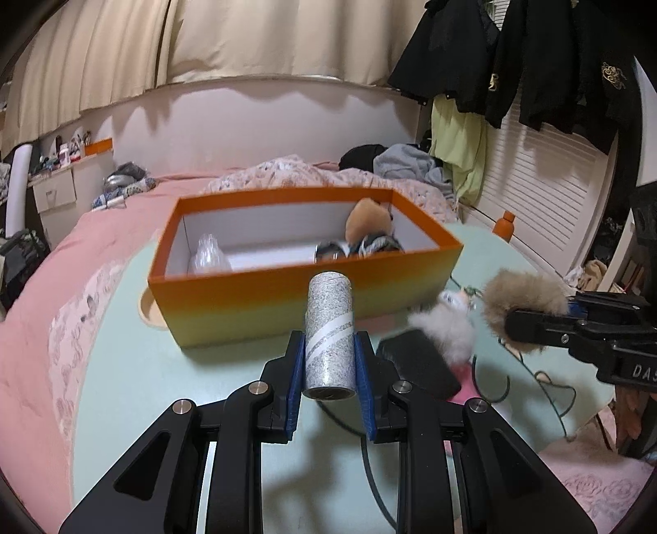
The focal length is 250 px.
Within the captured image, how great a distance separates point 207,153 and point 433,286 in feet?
4.599

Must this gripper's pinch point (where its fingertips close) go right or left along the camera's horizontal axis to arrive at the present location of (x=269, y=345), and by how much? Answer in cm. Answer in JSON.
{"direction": "left", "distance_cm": 4.3}

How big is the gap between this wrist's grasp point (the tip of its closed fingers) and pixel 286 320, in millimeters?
55

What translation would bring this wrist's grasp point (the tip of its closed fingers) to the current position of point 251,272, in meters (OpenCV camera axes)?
(-0.043, -0.036, 0.009)

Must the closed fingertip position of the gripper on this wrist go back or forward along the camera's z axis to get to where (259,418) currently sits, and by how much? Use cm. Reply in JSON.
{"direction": "back", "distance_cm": 6.3}

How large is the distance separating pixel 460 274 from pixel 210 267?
274 millimetres

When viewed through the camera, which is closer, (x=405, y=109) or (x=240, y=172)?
(x=240, y=172)

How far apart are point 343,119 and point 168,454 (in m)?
1.502

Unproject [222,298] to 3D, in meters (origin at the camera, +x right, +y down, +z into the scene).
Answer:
(-0.064, 0.014, 0.145)

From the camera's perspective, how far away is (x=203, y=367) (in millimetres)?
157

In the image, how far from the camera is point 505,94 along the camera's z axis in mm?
534

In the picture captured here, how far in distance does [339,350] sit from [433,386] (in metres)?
0.075

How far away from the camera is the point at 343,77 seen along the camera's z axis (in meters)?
1.033

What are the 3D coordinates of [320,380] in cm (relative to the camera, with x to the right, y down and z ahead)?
(-0.3, 4.2, 9.6)

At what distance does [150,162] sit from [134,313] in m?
1.411

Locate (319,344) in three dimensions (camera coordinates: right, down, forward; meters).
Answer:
(-0.004, 0.030, 0.107)

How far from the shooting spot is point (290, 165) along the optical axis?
62.0cm

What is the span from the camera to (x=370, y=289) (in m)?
0.185

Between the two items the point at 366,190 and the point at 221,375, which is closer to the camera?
the point at 221,375

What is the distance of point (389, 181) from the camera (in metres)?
0.994

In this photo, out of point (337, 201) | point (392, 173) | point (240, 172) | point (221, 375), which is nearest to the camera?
point (221, 375)

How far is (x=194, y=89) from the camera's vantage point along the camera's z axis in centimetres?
92.5

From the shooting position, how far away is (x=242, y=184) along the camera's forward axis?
93.6 cm

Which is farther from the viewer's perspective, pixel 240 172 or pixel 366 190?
pixel 240 172

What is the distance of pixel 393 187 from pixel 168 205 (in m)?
0.964

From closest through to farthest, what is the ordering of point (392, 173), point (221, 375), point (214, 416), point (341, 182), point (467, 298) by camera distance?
point (214, 416) → point (221, 375) → point (467, 298) → point (341, 182) → point (392, 173)

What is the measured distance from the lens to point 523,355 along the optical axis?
0.614ft
